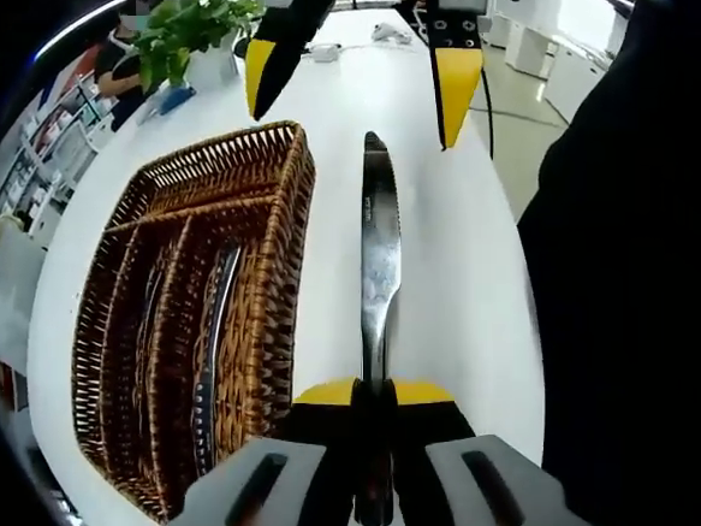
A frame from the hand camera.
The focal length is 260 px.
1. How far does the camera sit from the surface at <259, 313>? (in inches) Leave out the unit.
5.0
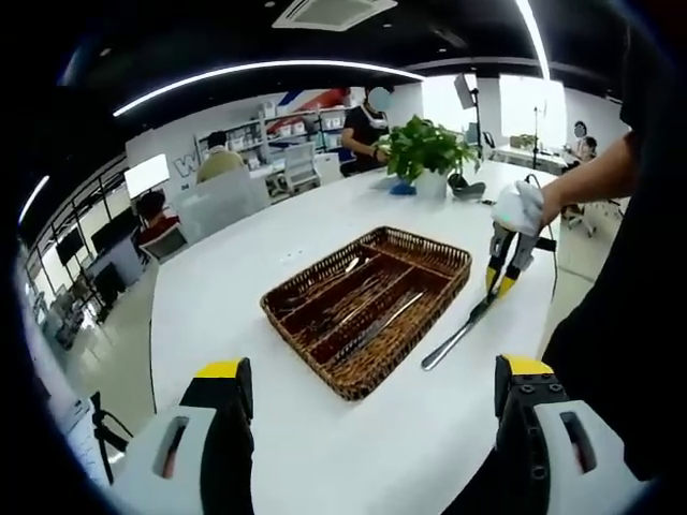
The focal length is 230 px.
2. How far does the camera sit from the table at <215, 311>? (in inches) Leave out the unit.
17.4
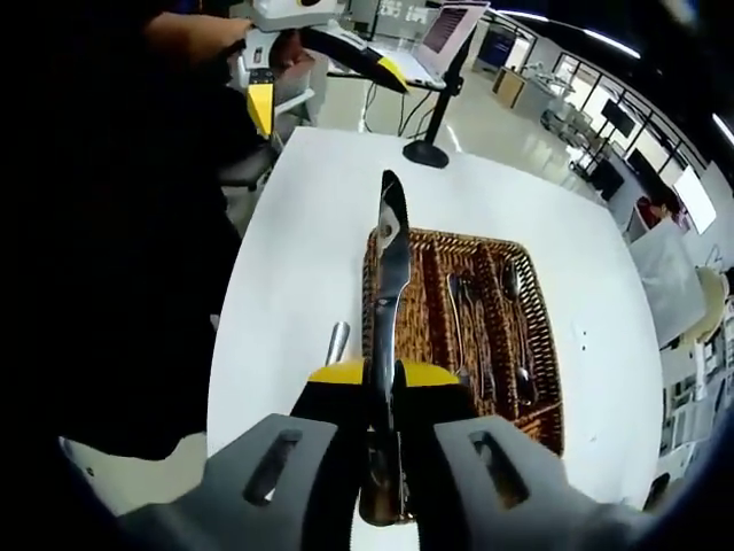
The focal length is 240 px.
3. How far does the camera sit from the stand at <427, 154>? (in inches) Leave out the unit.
18.8
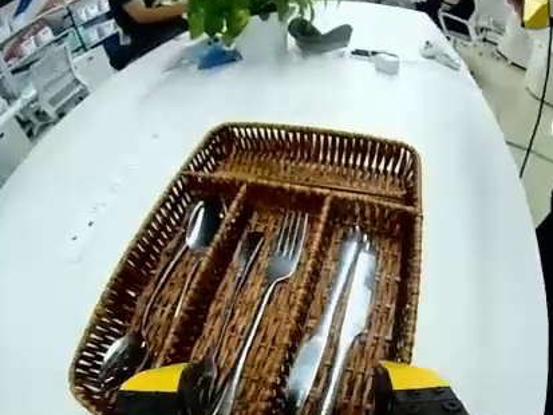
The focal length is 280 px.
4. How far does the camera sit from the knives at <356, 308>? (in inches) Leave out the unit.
8.8
